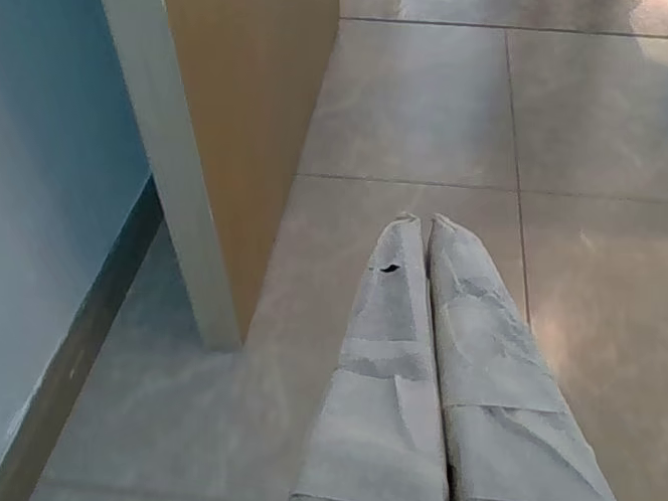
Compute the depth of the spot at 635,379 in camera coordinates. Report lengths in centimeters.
Approximately 89.4 cm
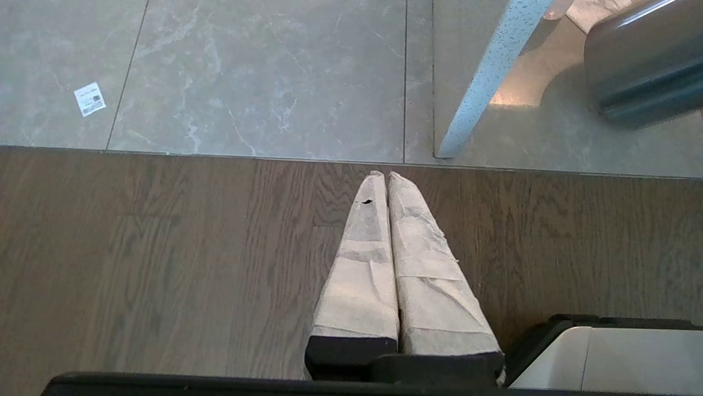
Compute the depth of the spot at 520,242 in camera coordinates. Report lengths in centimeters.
Approximately 69.5 cm
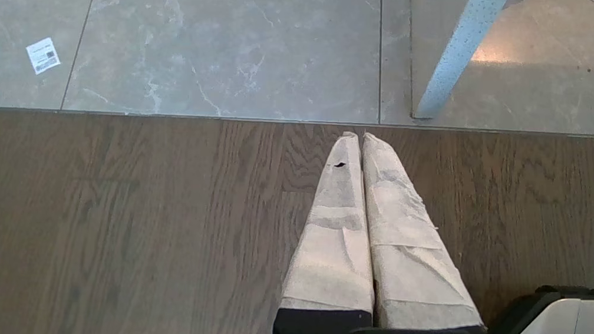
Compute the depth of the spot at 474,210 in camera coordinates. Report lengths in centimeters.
Approximately 67.6 cm
